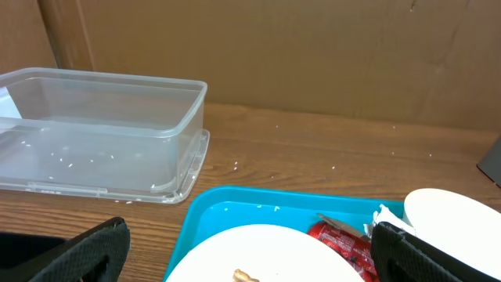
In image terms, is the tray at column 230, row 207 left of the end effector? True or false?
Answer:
True.
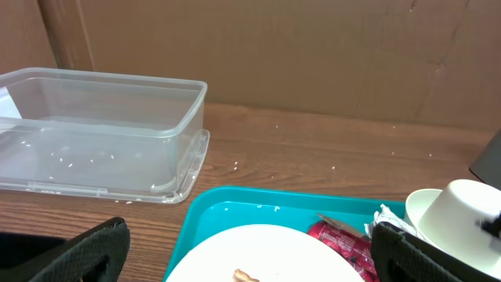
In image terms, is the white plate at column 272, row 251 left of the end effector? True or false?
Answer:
False.
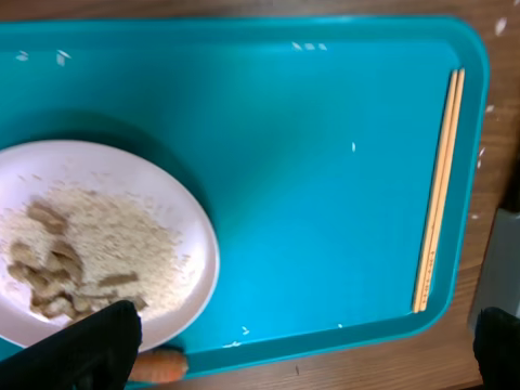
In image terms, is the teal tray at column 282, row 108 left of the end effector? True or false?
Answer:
True.
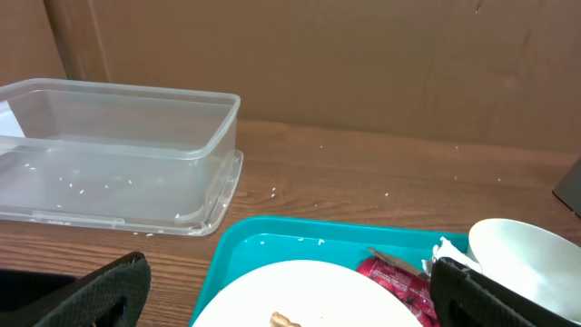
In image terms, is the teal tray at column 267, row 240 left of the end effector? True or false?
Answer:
True.
